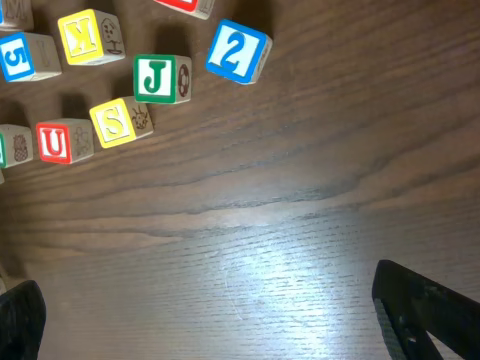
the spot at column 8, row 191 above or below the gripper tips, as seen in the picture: above
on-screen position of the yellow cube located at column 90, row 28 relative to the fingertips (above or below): above
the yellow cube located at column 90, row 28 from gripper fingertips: 191 millimeters
